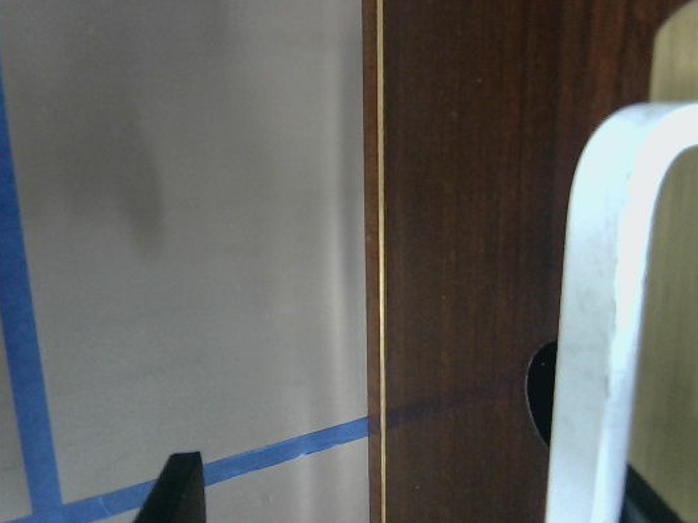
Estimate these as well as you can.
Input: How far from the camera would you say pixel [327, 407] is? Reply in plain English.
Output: It's 28.5 cm away.
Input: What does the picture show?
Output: A close view of a dark wood-grain panel with a curved white piece in front of it on the right, and a pale surface marked with blue tape on the left.
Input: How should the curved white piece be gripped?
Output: Pinch across its narrow straight part.
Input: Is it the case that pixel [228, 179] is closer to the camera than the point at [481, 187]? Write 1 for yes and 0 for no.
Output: 0
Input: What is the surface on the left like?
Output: It is a plain, pale grey surface with strips of blue tape on it.
